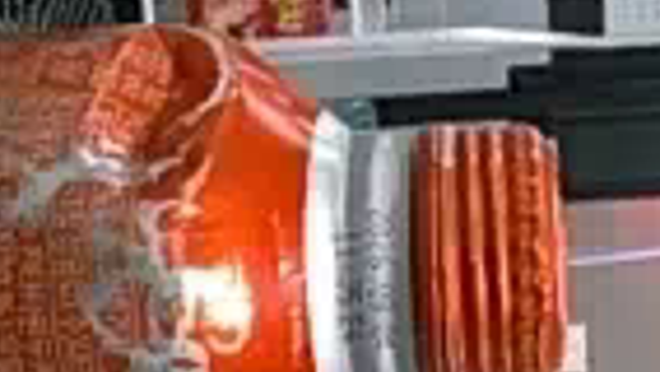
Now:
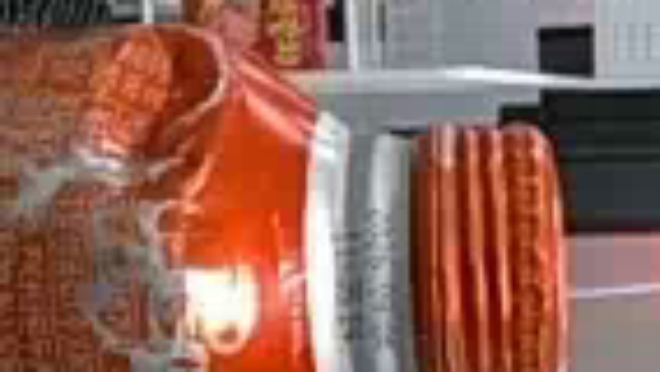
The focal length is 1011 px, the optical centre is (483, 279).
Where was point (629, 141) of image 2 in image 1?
[642, 100]
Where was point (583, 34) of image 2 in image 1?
out of view
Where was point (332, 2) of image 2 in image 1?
out of view
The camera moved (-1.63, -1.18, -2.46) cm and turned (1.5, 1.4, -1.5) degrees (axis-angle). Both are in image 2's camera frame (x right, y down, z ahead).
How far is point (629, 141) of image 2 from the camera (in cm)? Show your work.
Same point in image 1: (642, 100)
Lens distortion: small
Without the rotation = (642, 100) rotated by (-1.5, -1.4, 1.5) degrees = (620, 132)
Parallax in x = 620 - 629 = -9 px, too small to triangulate
Depth by eye: about 157.8 cm
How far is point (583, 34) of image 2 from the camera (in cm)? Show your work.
Same point in image 1: out of view, so can't triangulate
Depth by eye: about 170.5 cm
